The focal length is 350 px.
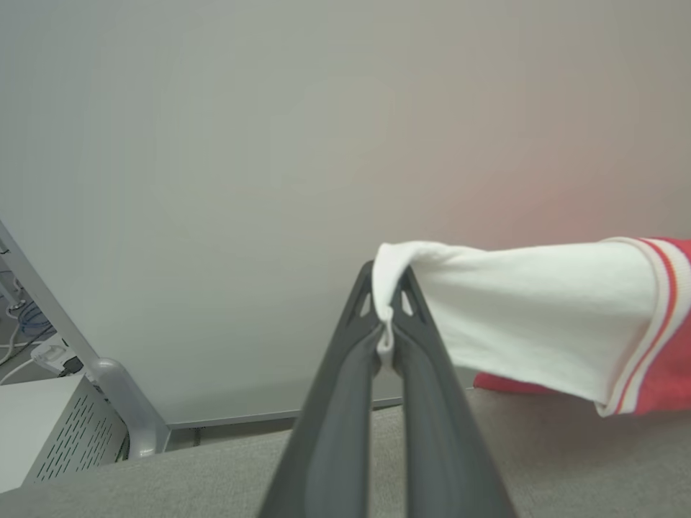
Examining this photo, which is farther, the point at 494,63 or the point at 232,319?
the point at 232,319

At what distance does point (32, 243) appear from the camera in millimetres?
377

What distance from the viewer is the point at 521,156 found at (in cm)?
32.9

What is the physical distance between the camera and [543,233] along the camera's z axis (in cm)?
38.3

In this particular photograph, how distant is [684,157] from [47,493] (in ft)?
2.100

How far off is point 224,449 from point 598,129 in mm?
436

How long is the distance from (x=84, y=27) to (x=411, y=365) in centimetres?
34.6

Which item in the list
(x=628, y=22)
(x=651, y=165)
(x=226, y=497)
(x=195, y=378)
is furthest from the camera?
(x=195, y=378)

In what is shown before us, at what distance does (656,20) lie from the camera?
258 millimetres

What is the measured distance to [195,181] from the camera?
0.340m

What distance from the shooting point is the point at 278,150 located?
1.059ft

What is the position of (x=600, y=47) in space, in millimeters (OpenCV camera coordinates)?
(218, -182, 271)

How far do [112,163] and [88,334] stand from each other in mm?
250

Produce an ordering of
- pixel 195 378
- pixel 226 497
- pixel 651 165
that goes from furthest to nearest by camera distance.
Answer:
1. pixel 195 378
2. pixel 651 165
3. pixel 226 497

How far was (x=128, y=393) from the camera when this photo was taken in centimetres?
51.5

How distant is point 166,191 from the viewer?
13.58 inches

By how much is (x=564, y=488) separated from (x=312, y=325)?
1.033 ft

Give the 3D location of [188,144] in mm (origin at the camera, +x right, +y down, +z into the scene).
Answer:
(-139, -103, 318)

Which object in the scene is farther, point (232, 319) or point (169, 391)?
point (169, 391)

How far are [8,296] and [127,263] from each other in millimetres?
949

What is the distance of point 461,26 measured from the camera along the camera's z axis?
26.5cm

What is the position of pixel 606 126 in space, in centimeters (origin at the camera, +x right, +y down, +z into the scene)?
(25.2, -12.8, 31.2)

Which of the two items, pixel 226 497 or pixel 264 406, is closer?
pixel 226 497
